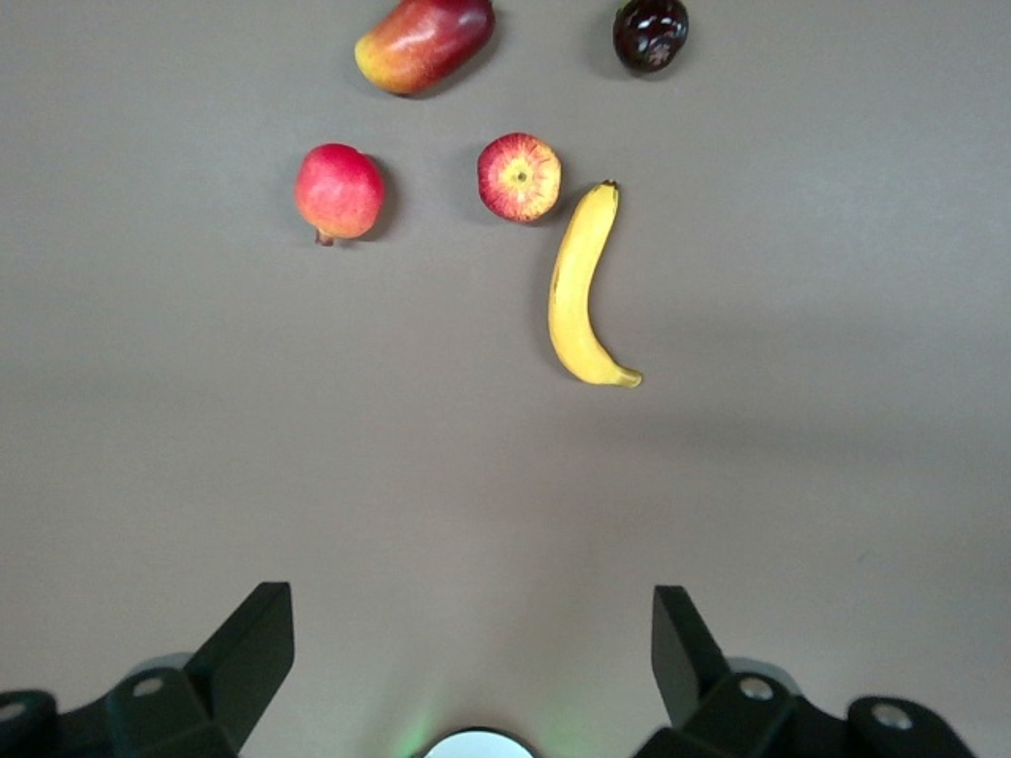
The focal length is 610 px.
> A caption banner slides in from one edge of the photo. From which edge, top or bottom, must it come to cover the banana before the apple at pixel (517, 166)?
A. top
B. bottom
B.
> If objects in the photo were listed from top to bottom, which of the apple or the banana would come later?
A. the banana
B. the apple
A.
